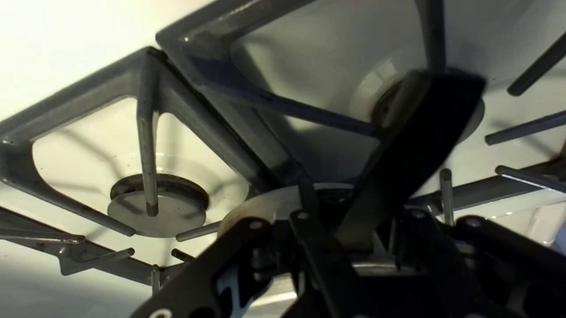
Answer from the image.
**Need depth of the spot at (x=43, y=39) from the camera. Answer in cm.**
14.6

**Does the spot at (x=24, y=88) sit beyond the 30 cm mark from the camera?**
no

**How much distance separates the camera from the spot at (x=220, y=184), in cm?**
28.4

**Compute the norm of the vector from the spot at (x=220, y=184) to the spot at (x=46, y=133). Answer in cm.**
13.2

